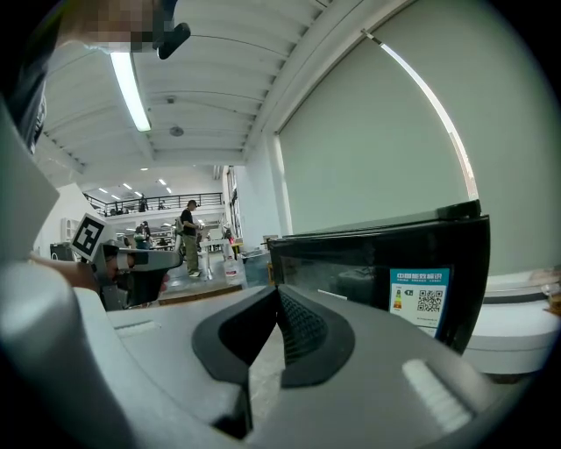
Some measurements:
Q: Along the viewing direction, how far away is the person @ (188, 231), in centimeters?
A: 282.3 centimeters.
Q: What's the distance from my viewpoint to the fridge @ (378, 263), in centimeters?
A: 15.9 centimeters.
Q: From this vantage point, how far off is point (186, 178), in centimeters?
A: 417.3 centimeters.
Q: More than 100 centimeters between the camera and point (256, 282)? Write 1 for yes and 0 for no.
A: 1
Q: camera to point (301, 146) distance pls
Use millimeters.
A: 1615 millimeters.
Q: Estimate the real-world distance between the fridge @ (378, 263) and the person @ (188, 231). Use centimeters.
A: 352.4 centimeters.
